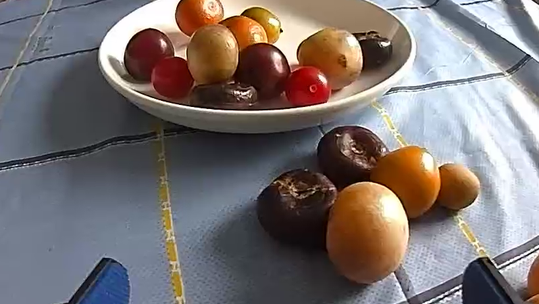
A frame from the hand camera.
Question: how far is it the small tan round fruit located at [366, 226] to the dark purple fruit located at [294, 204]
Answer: ~42 millimeters

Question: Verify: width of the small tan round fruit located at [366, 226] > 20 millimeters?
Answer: yes

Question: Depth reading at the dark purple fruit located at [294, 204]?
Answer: Its depth is about 203 millimeters.

